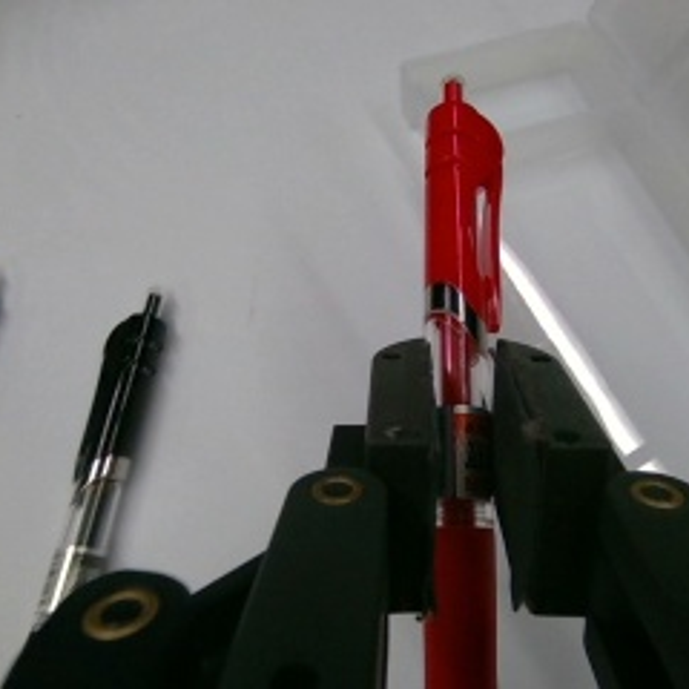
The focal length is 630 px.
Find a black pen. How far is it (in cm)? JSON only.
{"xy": [133, 340], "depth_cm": 18.1}
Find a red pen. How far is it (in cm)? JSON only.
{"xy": [463, 150], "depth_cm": 12.1}
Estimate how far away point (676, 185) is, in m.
0.215
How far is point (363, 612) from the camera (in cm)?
5.2
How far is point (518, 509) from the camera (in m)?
0.078
